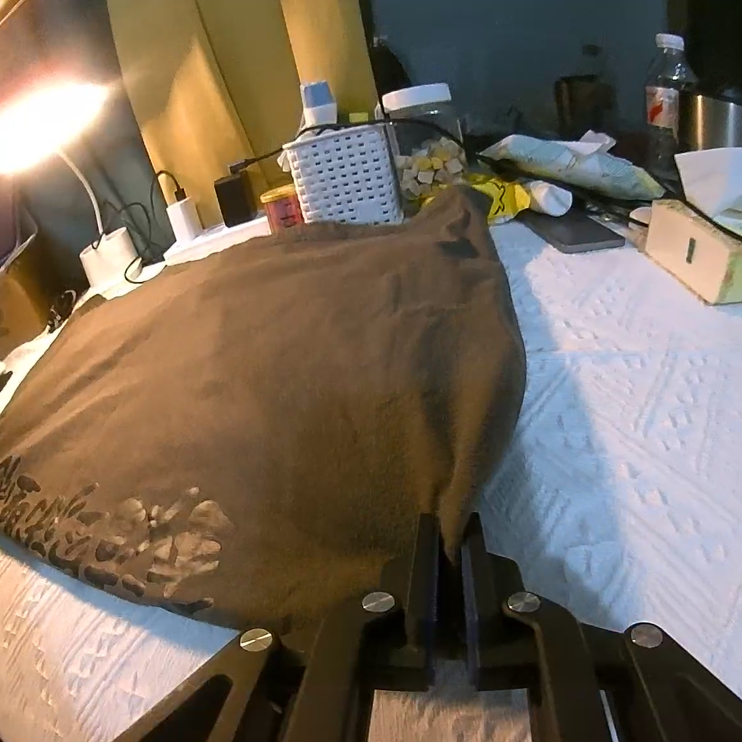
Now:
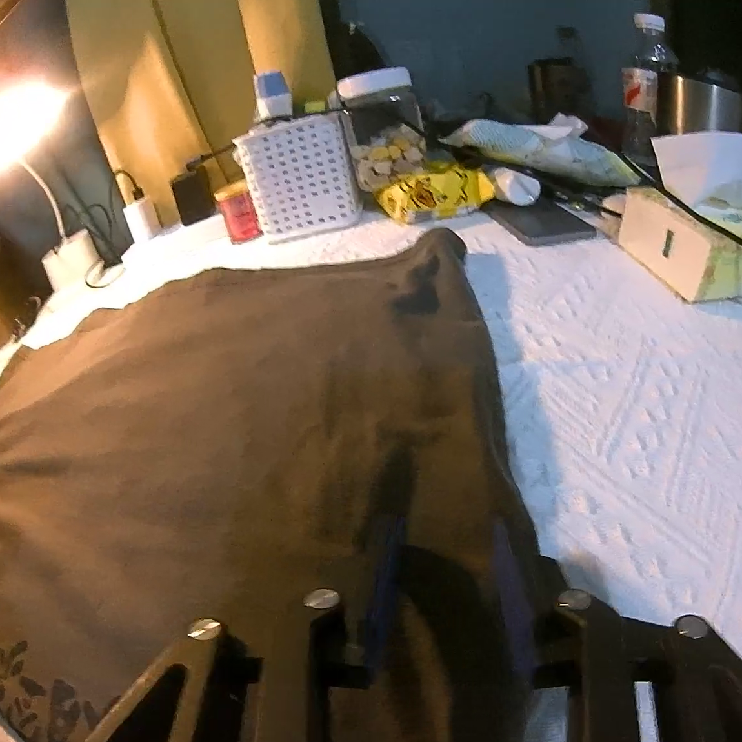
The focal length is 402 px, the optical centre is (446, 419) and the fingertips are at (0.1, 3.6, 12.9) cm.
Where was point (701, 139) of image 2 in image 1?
[720, 153]
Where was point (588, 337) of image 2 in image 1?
[621, 331]
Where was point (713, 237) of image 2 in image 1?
[732, 243]
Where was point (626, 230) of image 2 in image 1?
[652, 239]
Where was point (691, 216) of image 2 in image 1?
[712, 225]
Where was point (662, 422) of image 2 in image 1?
[690, 404]
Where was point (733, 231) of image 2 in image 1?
out of view
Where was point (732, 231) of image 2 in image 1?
out of view
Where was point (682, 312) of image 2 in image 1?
[705, 312]
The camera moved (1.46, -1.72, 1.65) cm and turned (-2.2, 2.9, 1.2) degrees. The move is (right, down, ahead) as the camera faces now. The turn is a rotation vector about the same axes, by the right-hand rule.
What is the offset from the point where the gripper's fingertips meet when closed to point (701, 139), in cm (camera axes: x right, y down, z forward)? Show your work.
Same point in image 1: (720, 153)
Lens distortion: too large to triangulate
Depth by eye ≈ 16.6 cm
Right of the camera ≈ 16.2 cm
Down from the camera ≈ -17.8 cm
From the fingertips = (right, down, depth) - fingertips = (16.2, -17.8, 16.6) - (0.1, 3.6, 12.9) = (16.1, -21.4, 3.7) cm
Is that point where the fingertips would close? no
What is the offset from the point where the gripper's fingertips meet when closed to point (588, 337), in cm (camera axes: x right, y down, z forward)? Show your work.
Same point in image 1: (621, 331)
Lens distortion: too large to triangulate
Depth by eye ≈ 19.6 cm
Right of the camera ≈ 7.4 cm
Down from the camera ≈ -4.3 cm
From the fingertips = (right, down, depth) - fingertips = (7.4, -4.3, 19.6) - (0.1, 3.6, 12.9) = (7.3, -7.9, 6.7) cm
Is that point where the fingertips would close? no
